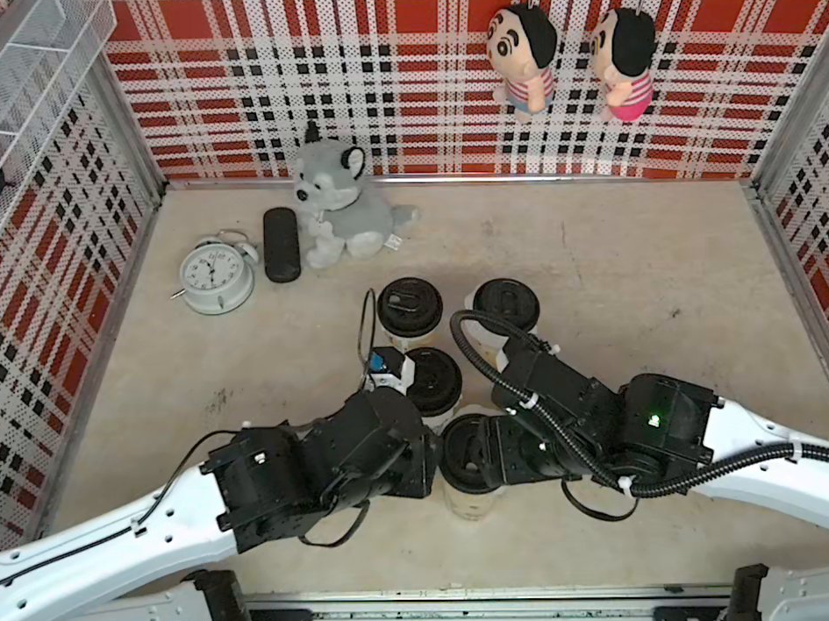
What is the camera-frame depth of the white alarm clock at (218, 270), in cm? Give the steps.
Physical size ≈ 12.5 cm
Opposite edges: (183, 258), (254, 282)
Size in pixels = sqrt((254 - 183)^2 + (282 - 258)^2) = 75 px
Focal length ≈ 640 px
Depth = focal length * physical size / size in pixels = 640 * 12.5 / 75 = 106.7 cm
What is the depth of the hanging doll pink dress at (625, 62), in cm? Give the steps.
Physical size ≈ 16.6 cm
Opposite edges: (625, 7), (625, 118)
Size in pixels = 118 - 7 = 111 px
Depth = focal length * physical size / size in pixels = 640 * 16.6 / 111 = 95.7 cm
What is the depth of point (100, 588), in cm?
44.0
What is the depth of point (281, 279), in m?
1.08
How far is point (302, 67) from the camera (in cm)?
109.2
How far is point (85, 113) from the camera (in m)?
1.05
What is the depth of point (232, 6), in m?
0.99
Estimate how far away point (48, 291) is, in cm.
94.9
